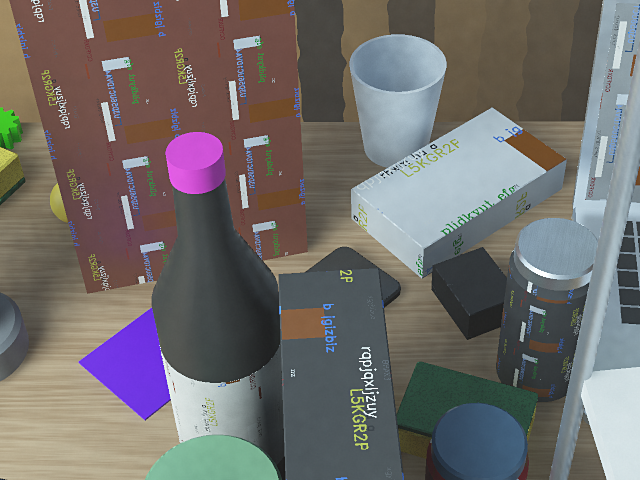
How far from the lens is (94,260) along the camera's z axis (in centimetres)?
91.8

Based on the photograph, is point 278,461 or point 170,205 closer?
point 278,461

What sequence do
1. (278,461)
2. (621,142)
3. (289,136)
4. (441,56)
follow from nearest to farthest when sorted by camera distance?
1. (621,142)
2. (278,461)
3. (289,136)
4. (441,56)

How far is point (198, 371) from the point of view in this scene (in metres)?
0.68

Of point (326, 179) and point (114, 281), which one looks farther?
point (326, 179)

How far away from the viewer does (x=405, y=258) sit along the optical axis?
37.35 inches

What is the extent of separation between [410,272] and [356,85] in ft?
0.55

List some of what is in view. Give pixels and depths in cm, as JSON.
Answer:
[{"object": "jar", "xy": [545, 306], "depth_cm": 77.3}, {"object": "block", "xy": [471, 291], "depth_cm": 89.3}]

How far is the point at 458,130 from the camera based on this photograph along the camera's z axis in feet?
3.33

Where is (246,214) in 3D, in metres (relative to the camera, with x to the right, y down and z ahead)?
(-0.058, -0.020, 0.920)

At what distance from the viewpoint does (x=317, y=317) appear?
2.074ft

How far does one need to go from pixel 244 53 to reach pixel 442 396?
0.913ft

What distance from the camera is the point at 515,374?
0.84 metres

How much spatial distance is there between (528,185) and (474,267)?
0.10m

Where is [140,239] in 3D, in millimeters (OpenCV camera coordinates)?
(-141, 0, 913)

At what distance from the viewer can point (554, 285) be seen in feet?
2.49

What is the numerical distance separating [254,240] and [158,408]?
164mm

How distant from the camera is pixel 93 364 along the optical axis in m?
0.89
